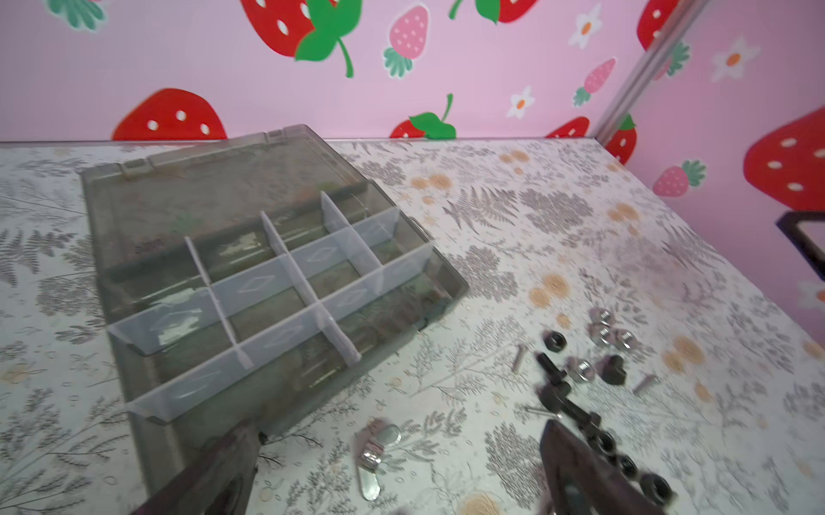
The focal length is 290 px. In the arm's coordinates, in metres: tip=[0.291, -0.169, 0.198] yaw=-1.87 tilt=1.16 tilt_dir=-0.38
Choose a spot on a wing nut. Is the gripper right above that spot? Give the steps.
Wing nut: at (375, 451)
Going straight down, the gripper lands at: (366, 481)
Gap right in the image: about 0.006 m
Gap up in the image: about 0.021 m
Image right, in the arm's axes = (cos(yaw), sin(yaw)) = (cos(-1.87), sin(-1.87)) = (-0.295, -0.956)
Image up, in the arm's axes = (-sin(yaw), cos(yaw)) = (0.956, -0.295)
Move = gap right * image right + gap up * image up = 0.006 * (-0.295, -0.956) + 0.021 * (0.956, -0.295) = (0.018, -0.012) m
Goal = tip + move = (0.291, -0.169) + (0.018, -0.012) = (0.309, -0.181) m
Length of the move = sqrt(0.018^2 + (-0.012)^2) = 0.022 m
Lined up (within 0.02 m)? 0.022 >= 0.02, so no
